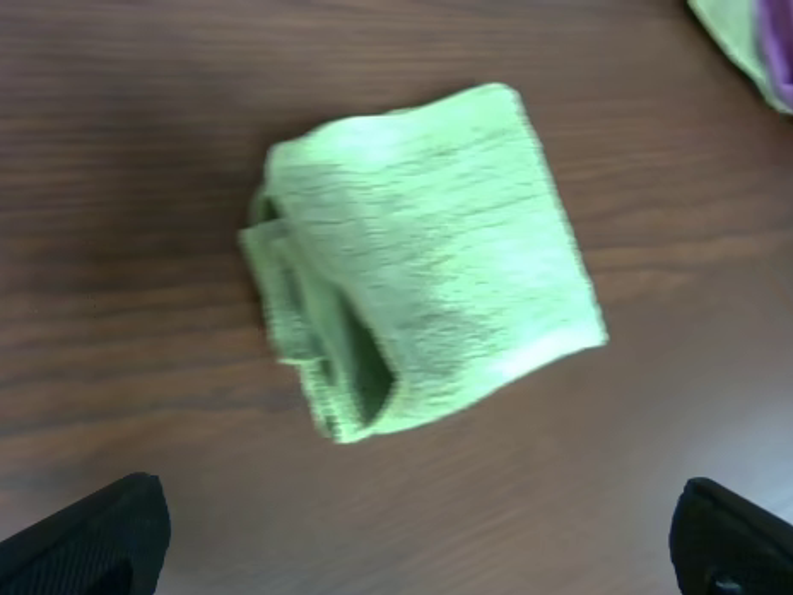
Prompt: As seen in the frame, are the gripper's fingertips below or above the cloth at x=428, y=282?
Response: Below.

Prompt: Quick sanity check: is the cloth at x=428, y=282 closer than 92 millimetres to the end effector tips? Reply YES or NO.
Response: NO.

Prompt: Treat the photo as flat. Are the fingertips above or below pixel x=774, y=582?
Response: Above.

